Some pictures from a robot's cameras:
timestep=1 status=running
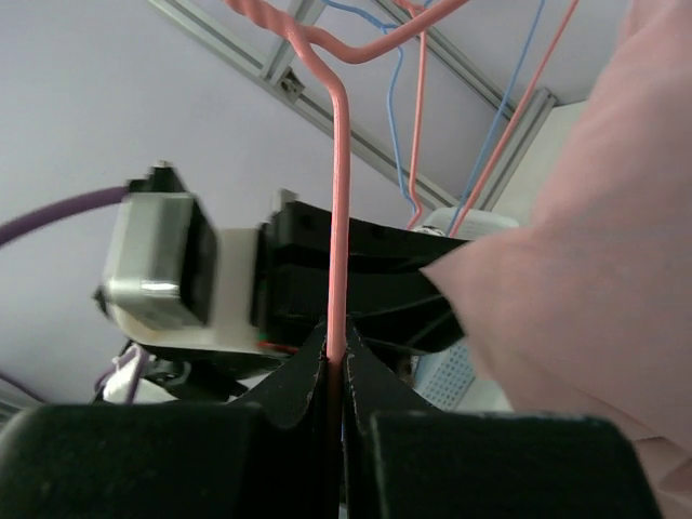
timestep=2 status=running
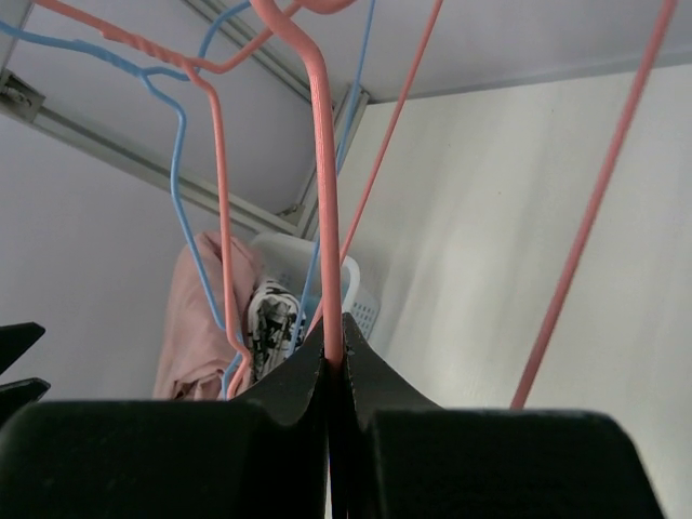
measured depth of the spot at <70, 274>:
60.5 centimetres
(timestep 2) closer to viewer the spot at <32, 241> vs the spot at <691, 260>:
The spot at <691, 260>
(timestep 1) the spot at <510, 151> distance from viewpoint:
84.3 centimetres
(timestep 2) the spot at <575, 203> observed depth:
47.8 centimetres
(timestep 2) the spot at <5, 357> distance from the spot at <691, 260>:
60.8 centimetres
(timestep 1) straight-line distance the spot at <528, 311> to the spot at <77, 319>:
82.5 centimetres
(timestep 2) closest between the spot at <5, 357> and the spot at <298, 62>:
The spot at <5, 357>
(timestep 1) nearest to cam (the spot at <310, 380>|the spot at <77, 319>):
The spot at <310, 380>
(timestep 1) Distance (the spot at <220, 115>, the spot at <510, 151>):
56.5 centimetres
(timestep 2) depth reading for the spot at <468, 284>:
53.2 centimetres
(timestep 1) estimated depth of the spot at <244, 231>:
19.3 centimetres
